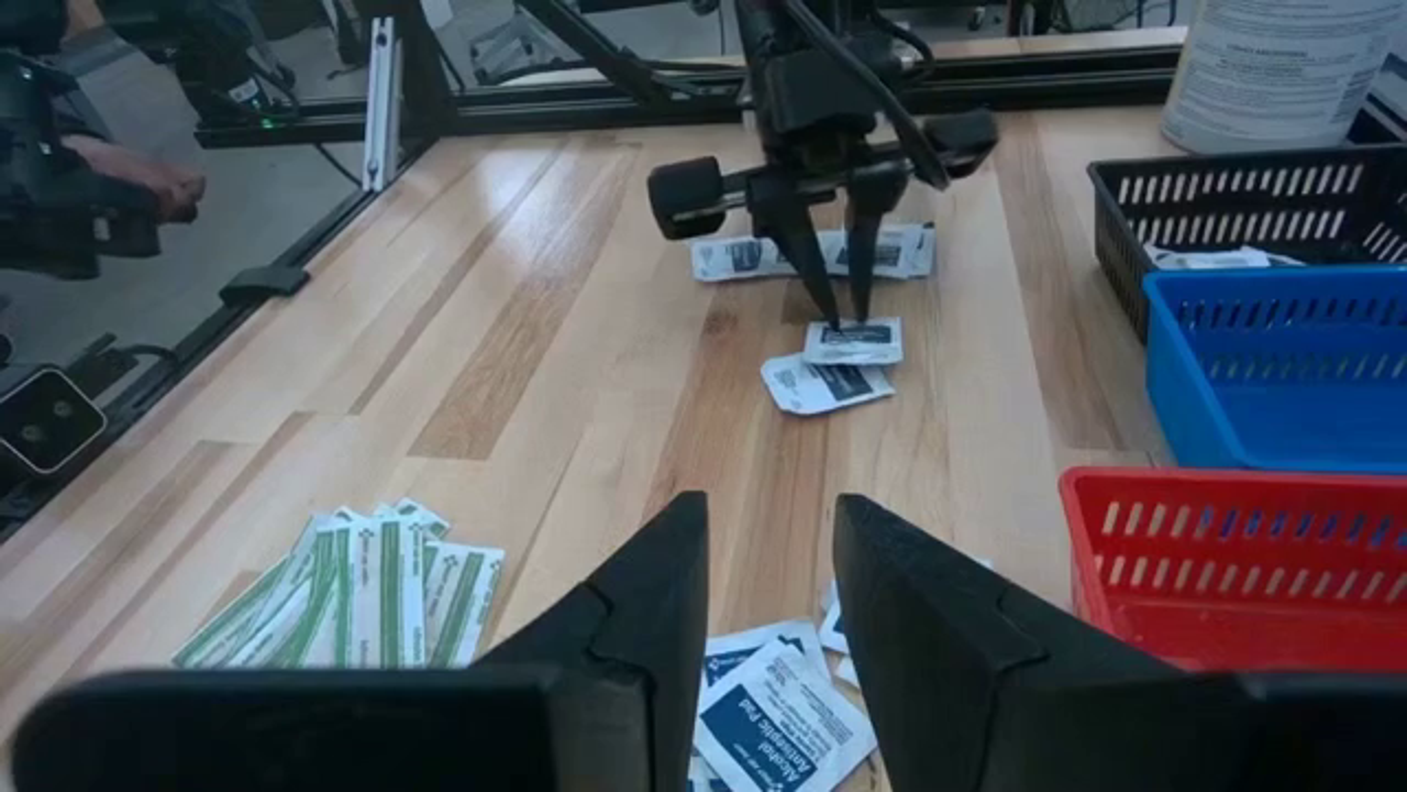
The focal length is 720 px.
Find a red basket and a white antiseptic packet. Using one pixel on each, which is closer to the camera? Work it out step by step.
Red basket: pixel (1238, 564), depth ≈ 23.4 cm
White antiseptic packet: pixel (862, 344), depth ≈ 37.7 cm
Depths: 23.4 < 37.7
Closer to the camera: red basket
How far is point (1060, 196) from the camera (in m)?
0.46
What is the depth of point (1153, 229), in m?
0.39
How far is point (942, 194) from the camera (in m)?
0.48
